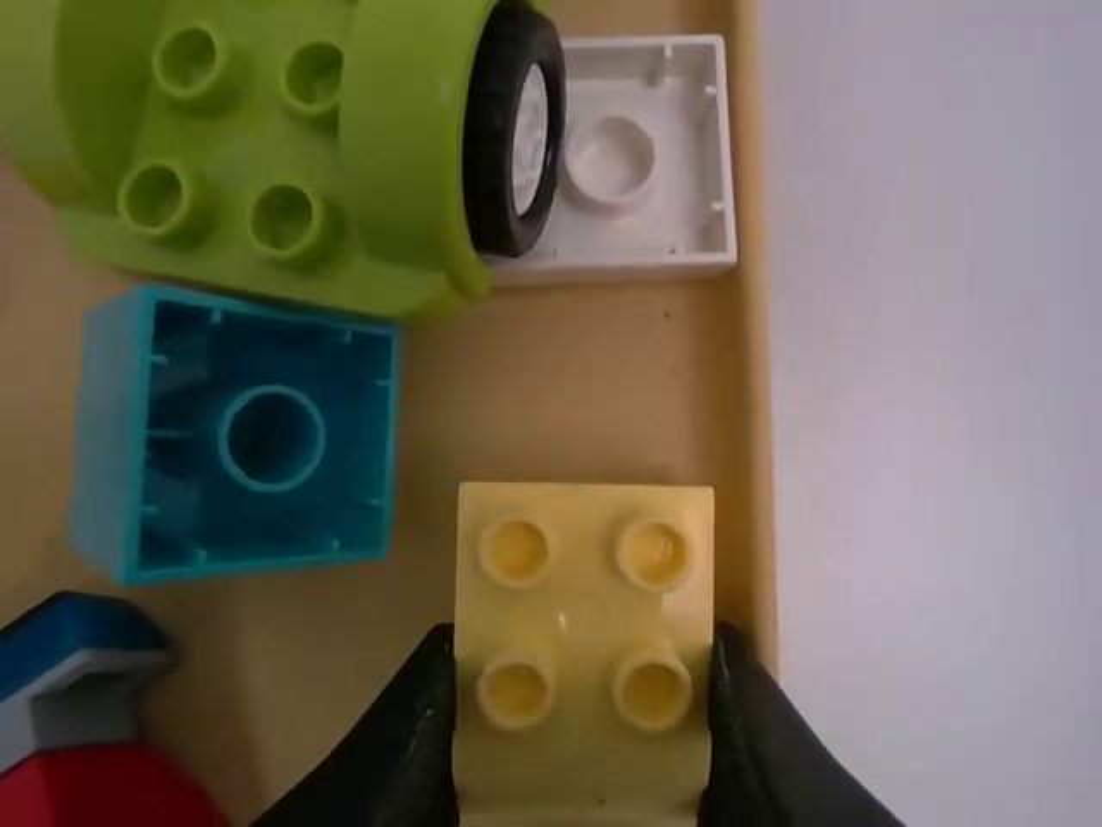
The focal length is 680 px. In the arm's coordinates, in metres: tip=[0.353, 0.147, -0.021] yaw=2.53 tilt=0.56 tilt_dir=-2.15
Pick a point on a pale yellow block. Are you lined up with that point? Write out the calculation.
Pale yellow block: pixel (582, 581)
Spot straight below the gripper: (569, 664)
Error right in the image ≈ 0.002 m
Error up in the image ≈ 0.014 m
Image right, in the arm's axes = (cos(yaw), sin(yaw)) = (cos(2.53), sin(2.53)) = (-0.819, 0.574)
Image up, in the arm's axes = (-sin(yaw), cos(yaw)) = (-0.574, -0.819)
Move = error right * image right + error up * image up = 0.002 * (-0.819, 0.574) + 0.014 * (-0.574, -0.819) = (-0.010, -0.010) m
New position = tip + move = (0.353, 0.147) + (-0.010, -0.010) = (0.343, 0.137) m
Distance to move = sqrt((-0.010)^2 + (-0.010)^2) = 0.014 m
Lined up (within 0.02 m)? 0.014 < 0.02, so yes
